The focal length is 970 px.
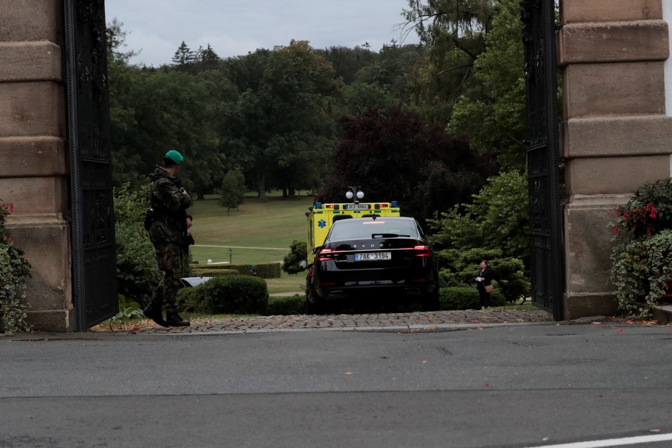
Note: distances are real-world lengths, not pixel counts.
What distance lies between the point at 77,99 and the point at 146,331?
268 cm

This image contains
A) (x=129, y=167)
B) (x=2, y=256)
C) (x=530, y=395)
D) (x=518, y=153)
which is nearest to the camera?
(x=530, y=395)

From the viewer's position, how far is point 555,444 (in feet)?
15.8

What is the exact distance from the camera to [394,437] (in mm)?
5066

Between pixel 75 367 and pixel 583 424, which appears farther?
pixel 75 367

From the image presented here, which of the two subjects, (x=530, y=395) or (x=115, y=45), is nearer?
(x=530, y=395)

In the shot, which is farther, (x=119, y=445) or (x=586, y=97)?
(x=586, y=97)

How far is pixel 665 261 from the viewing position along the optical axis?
959cm

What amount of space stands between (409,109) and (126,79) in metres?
30.3

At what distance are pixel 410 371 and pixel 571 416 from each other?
172cm

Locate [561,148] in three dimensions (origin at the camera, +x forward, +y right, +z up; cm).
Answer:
(1050, 245, 82)

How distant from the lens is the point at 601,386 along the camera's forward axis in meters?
6.20

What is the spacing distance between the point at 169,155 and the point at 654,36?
5477 millimetres

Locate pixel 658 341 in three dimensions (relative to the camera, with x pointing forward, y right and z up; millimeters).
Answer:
(7820, 2608, -952)

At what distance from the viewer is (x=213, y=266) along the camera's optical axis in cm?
4931

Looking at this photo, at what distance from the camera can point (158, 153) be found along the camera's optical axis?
78438mm

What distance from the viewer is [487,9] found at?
1697 inches

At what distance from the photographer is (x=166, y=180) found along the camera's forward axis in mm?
10867

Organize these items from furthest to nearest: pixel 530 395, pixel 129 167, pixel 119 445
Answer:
pixel 129 167 > pixel 530 395 > pixel 119 445

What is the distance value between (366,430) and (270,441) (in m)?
0.53

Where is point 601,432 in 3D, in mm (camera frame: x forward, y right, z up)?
(5043, 1384, -1084)

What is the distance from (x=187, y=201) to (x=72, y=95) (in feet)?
5.49

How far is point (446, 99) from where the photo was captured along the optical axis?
47875 millimetres
